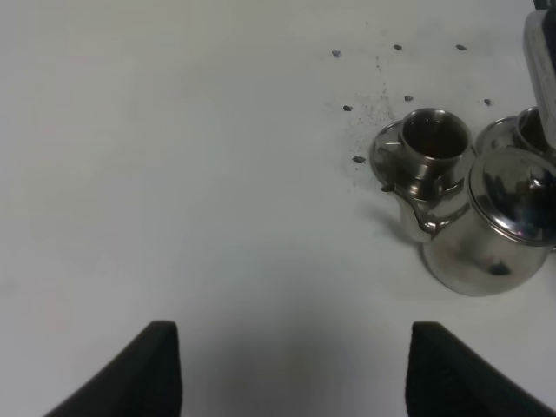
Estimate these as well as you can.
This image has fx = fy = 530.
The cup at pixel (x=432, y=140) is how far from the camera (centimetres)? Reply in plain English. Maybe 44.7 centimeters.
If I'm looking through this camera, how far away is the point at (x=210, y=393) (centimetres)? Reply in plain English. The camera is 33.4 centimeters from the point at (x=210, y=393).
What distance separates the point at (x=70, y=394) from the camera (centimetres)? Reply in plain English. It's roughly 32.9 centimeters from the lens.
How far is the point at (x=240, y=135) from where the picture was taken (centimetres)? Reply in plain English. Roughly 47.1 centimeters from the viewpoint.
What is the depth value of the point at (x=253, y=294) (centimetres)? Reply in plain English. It's about 37.7 centimeters away.
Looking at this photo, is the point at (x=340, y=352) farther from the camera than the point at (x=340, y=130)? no
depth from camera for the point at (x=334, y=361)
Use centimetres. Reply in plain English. It's about 35.0 centimeters away.
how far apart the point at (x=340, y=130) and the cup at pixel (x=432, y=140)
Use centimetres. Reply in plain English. 8.2 centimeters or so.
